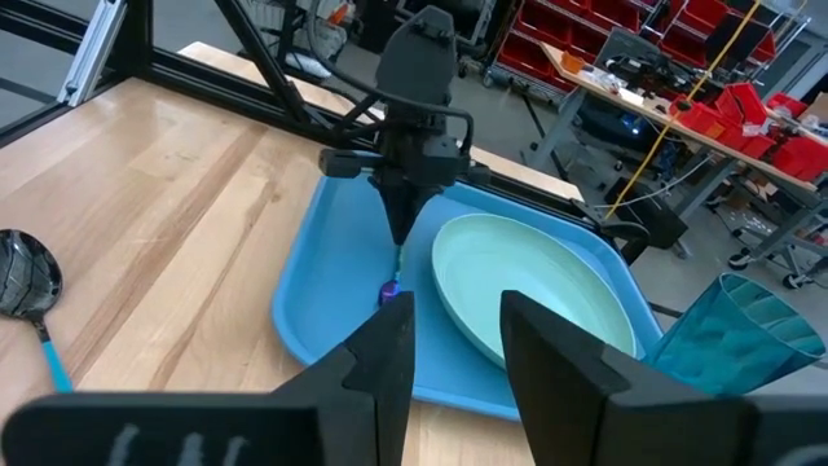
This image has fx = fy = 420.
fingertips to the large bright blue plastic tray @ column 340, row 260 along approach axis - 29 centimeters
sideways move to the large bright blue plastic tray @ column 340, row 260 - left by 9 centimeters
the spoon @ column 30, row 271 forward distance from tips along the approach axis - 15 centimeters
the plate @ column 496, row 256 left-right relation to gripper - right
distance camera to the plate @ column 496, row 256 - 52 centimeters
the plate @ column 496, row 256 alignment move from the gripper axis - right by 9 centimeters and down by 15 centimeters
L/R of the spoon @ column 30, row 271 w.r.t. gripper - left
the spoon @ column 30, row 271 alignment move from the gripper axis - left by 26 centimeters and down by 6 centimeters
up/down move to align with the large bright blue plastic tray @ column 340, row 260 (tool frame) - down by 12 centimeters
